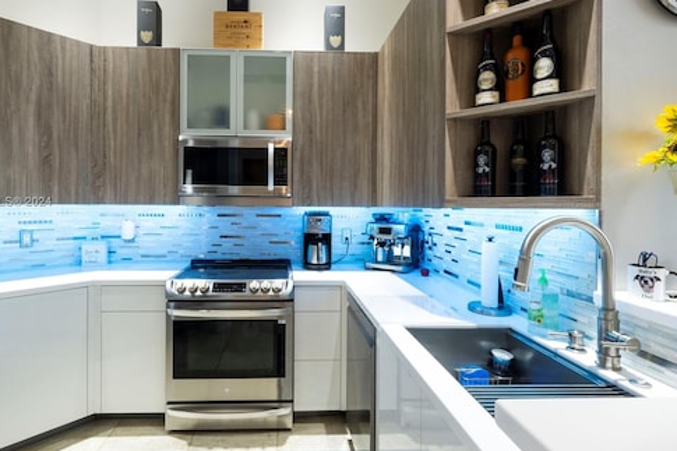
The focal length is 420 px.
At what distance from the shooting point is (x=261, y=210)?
300cm

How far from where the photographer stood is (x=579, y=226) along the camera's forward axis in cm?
106

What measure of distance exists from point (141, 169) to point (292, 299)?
4.10ft

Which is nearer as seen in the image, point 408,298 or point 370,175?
point 408,298

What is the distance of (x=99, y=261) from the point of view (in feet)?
8.92

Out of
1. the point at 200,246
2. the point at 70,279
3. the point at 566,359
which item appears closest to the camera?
the point at 566,359

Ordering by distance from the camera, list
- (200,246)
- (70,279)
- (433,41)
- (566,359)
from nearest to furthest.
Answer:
1. (566,359)
2. (433,41)
3. (70,279)
4. (200,246)

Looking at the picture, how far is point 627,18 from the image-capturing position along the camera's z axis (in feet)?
3.86

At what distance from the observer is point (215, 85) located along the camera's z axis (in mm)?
2556

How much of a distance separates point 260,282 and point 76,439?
1333mm

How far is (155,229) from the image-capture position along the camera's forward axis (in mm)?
2900

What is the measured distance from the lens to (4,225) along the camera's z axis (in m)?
2.48

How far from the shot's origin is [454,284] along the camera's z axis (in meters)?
2.32

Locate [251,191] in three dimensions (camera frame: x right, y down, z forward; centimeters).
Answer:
(-55, -21, 260)

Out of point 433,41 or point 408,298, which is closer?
point 433,41

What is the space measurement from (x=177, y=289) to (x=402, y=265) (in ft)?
4.56

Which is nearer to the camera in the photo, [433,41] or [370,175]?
[433,41]

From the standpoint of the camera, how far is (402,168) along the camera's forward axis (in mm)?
2131

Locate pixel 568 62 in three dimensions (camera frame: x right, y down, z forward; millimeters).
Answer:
(717, -512, 1310)

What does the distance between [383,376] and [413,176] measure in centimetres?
88

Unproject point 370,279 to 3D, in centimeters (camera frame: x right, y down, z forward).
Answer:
(18, 31, 247)

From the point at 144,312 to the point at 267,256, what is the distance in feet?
2.98

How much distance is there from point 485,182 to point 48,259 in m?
2.71
